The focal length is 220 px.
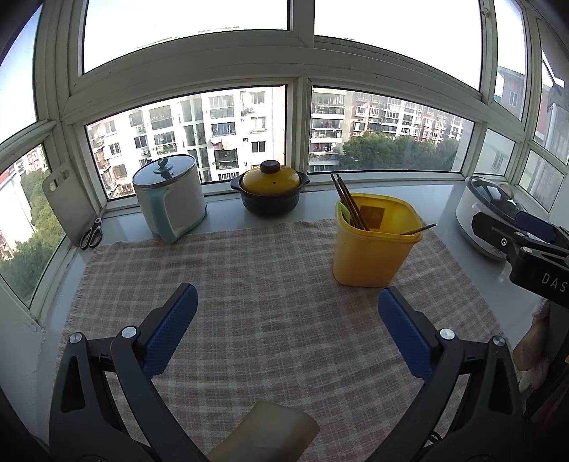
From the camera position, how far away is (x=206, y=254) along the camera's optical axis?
1.472 feet

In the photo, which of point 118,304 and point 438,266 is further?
point 438,266

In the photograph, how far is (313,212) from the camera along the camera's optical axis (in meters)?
0.581

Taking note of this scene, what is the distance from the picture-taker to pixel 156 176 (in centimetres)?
42.6

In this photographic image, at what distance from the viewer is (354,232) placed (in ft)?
0.988

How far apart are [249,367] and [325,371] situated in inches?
4.42

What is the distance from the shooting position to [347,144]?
0.663 metres

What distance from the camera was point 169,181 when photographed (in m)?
0.407

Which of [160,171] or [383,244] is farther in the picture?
[160,171]

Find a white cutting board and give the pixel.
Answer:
(69, 206)

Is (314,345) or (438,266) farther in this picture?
(438,266)

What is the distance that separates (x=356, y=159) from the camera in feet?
2.312

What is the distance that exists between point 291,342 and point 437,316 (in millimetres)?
281

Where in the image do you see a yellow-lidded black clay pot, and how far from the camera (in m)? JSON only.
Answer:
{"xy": [270, 192], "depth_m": 0.503}

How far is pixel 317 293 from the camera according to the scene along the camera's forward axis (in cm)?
38.0

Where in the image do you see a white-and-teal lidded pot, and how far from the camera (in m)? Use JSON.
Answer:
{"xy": [171, 199], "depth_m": 0.420}

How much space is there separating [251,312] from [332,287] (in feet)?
0.507

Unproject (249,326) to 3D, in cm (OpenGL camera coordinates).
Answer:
(-6.0, -16.6, -32.7)

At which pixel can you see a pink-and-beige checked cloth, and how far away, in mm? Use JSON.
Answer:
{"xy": [277, 284], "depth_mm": 396}

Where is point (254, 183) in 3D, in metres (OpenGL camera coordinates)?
(-0.076, 0.100, -0.518)

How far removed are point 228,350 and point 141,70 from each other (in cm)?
62.8
